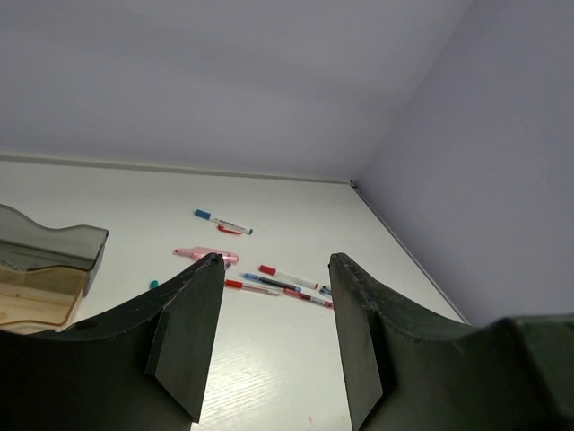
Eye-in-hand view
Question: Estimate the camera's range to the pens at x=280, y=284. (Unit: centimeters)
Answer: 65.3 cm.

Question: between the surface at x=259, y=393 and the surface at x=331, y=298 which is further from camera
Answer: The surface at x=331, y=298.

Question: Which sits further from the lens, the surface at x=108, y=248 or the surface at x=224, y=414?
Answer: The surface at x=108, y=248.

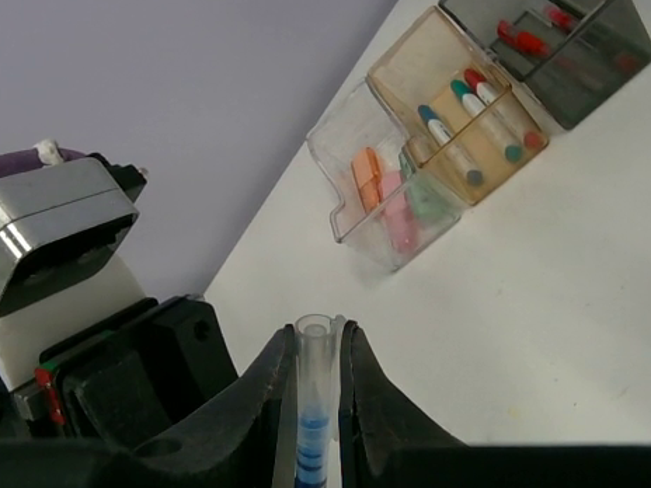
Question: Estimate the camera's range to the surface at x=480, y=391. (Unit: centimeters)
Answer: 34.0 cm.

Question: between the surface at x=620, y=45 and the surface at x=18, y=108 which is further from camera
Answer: The surface at x=18, y=108.

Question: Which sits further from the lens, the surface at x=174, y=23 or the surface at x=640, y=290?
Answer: The surface at x=174, y=23.

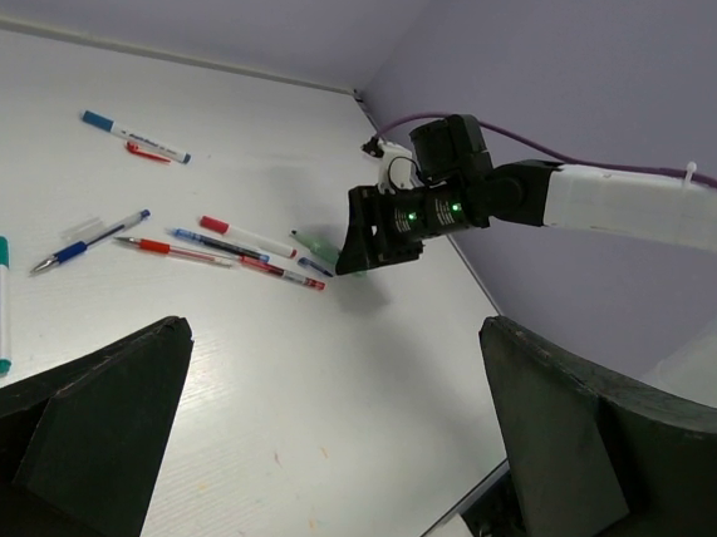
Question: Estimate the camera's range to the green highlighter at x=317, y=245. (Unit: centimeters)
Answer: 65.1 cm.

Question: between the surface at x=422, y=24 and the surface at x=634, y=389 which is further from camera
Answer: The surface at x=422, y=24.

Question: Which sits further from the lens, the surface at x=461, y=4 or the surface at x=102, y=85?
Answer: The surface at x=461, y=4.

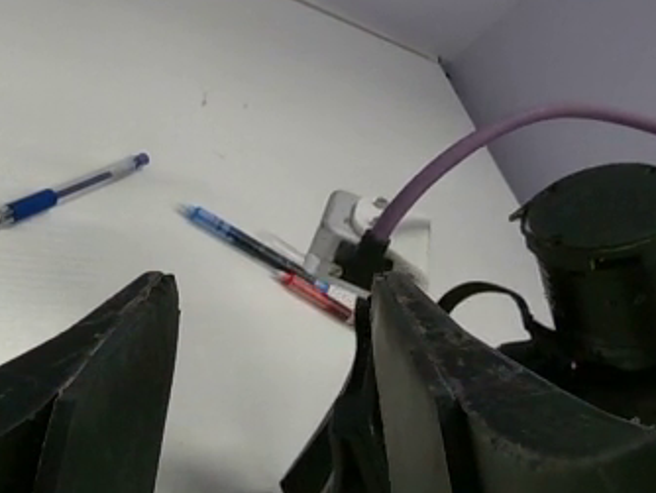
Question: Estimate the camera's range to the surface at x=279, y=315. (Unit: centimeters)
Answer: 49.1 cm.

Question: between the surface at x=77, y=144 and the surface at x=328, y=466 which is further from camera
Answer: The surface at x=77, y=144.

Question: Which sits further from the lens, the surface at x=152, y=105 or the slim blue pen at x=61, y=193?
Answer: The surface at x=152, y=105.

